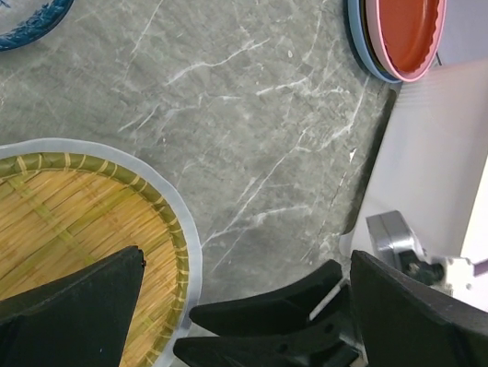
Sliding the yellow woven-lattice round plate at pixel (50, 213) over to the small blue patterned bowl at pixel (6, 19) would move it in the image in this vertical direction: up.
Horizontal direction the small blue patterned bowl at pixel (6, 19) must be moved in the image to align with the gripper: right.
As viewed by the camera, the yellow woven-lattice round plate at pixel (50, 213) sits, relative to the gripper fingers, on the left.
